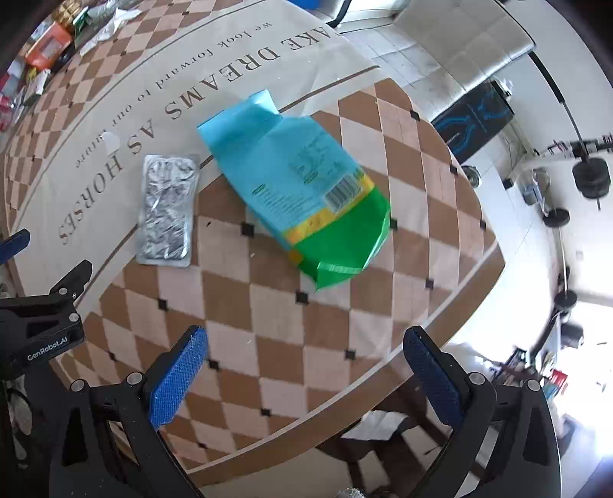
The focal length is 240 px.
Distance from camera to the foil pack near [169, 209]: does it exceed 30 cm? no
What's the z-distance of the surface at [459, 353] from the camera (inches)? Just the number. 43.6
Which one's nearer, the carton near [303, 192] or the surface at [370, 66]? carton near [303, 192]
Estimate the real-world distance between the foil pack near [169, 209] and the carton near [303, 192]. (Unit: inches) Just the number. 6.3
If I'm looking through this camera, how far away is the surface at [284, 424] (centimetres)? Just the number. 28.0
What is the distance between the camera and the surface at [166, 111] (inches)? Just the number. 9.6
